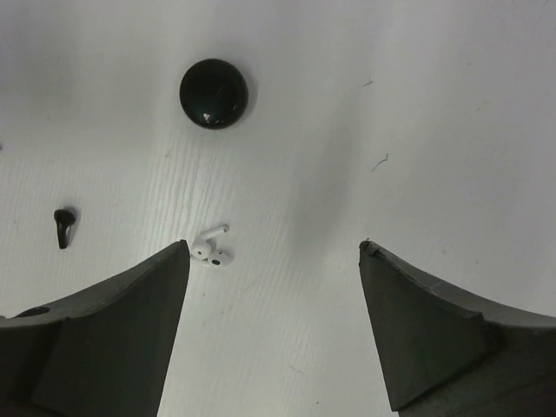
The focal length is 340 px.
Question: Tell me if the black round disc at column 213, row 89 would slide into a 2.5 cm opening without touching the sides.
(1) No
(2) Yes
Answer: (1)

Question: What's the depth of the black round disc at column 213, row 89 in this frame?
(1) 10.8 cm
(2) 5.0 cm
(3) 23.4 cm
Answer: (3)

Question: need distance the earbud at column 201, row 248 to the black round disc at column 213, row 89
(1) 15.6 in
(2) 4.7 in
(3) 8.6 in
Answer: (2)

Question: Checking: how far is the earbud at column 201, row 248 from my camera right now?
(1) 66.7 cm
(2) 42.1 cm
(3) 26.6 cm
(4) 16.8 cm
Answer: (3)

